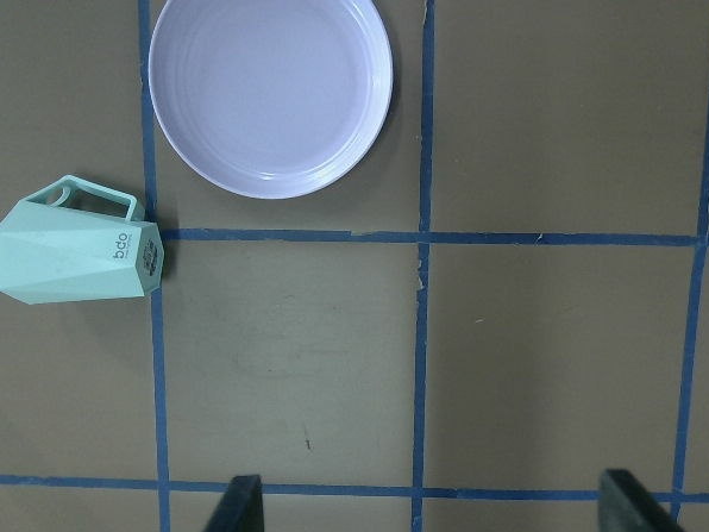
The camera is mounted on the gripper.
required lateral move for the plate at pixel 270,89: left
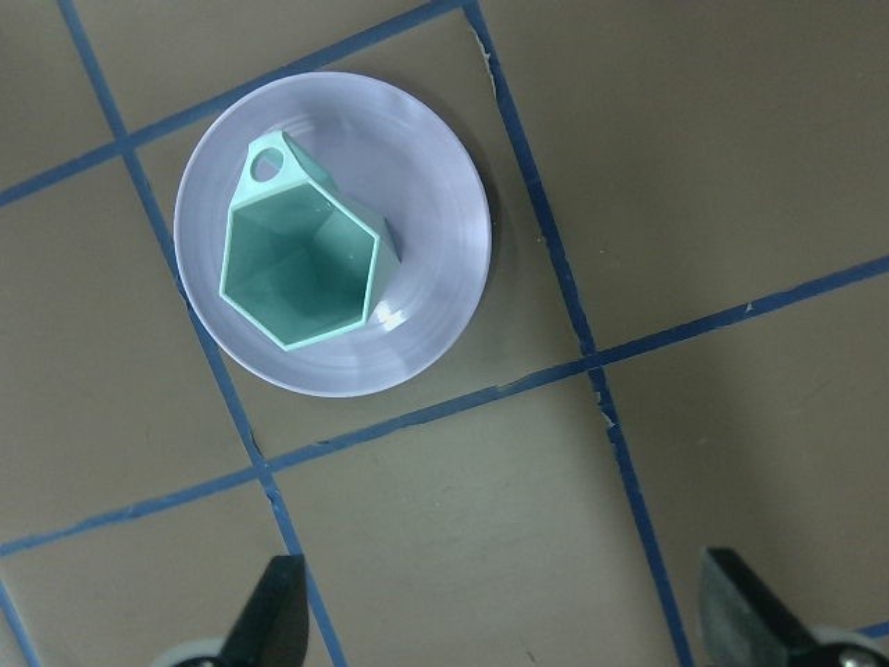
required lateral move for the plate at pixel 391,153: left
